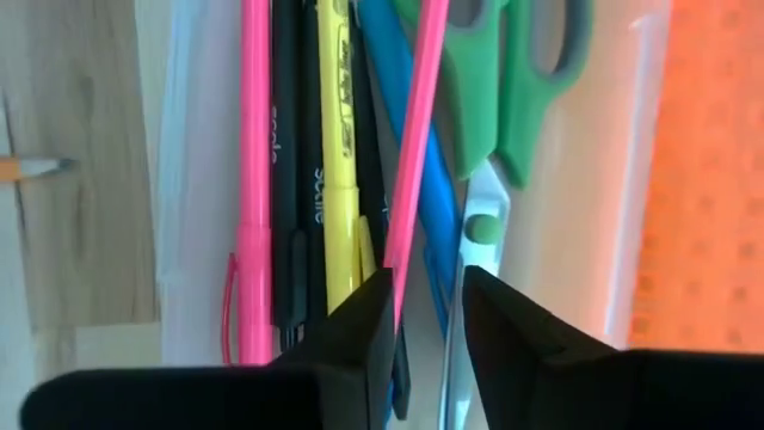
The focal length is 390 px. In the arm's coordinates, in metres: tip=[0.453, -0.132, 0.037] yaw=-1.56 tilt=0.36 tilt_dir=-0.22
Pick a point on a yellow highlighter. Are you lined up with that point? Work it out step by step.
Yellow highlighter: pixel (337, 142)
Where the gripper would land: (414, 268)
Gap right in the picture ≈ -0.026 m
Gap up in the picture ≈ 0.040 m
Picture right, in the arm's axes = (cos(yaw), sin(yaw)) = (cos(-1.56), sin(-1.56)) = (0.011, -1.000)
Picture up, in the arm's axes = (-sin(yaw), cos(yaw)) = (1.000, 0.011)
Move = gap right × picture right + gap up × picture up = -0.026 × (0.011, -1.000) + 0.040 × (1.000, 0.011) = (0.040, 0.026) m
Goal = tip + move = (0.453, -0.132) + (0.040, 0.026) = (0.493, -0.106) m
Distance to move = √(0.040² + 0.026²) = 0.048 m
Lined up (within 0.02 m)? 0.048 ≥ 0.02, so no
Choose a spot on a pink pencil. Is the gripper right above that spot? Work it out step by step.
Pink pencil: pixel (414, 142)
Where the gripper would land: (414, 268)
Gap right in the picture ≈ -0.003 m
Gap up in the picture ≈ 0.040 m
Picture right, in the arm's axes = (cos(yaw), sin(yaw)) = (cos(-1.56), sin(-1.56)) = (0.011, -1.000)
Picture up, in the arm's axes = (-sin(yaw), cos(yaw)) = (1.000, 0.011)
Move = gap right × picture right + gap up × picture up = -0.003 × (0.011, -1.000) + 0.040 × (1.000, 0.011) = (0.040, 0.003) m
Goal = tip + move = (0.453, -0.132) + (0.040, 0.003) = (0.493, -0.129) m
Distance to move = √(0.040² + 0.003²) = 0.040 m
Lined up (within 0.02 m)? 0.040 ≥ 0.02, so no
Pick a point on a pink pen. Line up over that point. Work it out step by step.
Pink pen: pixel (254, 142)
Where the gripper would land: (414, 268)
Gap right in the picture ≈ -0.053 m
Gap up in the picture ≈ 0.042 m
Picture right, in the arm's axes = (cos(yaw), sin(yaw)) = (cos(-1.56), sin(-1.56)) = (0.011, -1.000)
Picture up, in the arm's axes = (-sin(yaw), cos(yaw)) = (1.000, 0.011)
Move = gap right × picture right + gap up × picture up = -0.053 × (0.011, -1.000) + 0.042 × (1.000, 0.011) = (0.041, 0.053) m
Goal = tip + move = (0.453, -0.132) + (0.041, 0.053) = (0.494, -0.079) m
Distance to move = √(0.041² + 0.053²) = 0.067 m
Lined up to begin with (within 0.02 m)? 0.067 ≥ 0.02, so no
